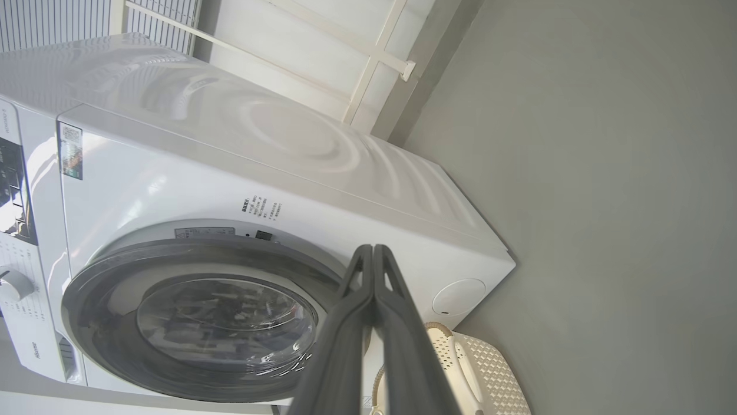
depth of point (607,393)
14.5 inches.

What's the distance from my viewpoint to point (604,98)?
20.6 inches.

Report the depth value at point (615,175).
18.1 inches.

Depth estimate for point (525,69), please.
28.9 inches.

